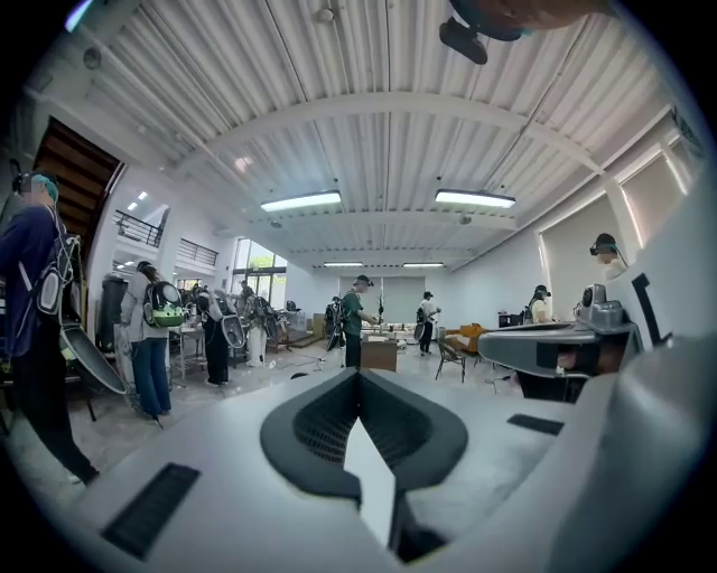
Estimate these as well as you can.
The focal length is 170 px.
Which one is closer to the lens, the point at (466, 175) or the point at (380, 199), in this image?
Answer:
the point at (466, 175)
Compare the depth of the point at (403, 245) and the point at (342, 182). Which is farther?
Answer:
the point at (403, 245)
Can you tell how far the point at (318, 180) is from the camera? Use meters.
Answer:
roughly 2.14 metres
Give the depth of the point at (348, 215) relative to the camera. Use meters.
Answer:
roughly 2.99 metres
Give me the depth of the point at (491, 155). Use meters.
Answer:
roughly 1.39 metres
If I drew a straight line from the point at (466, 175) to the point at (380, 199), how long would it be? Use meters.
Answer:
roughly 1.33 metres
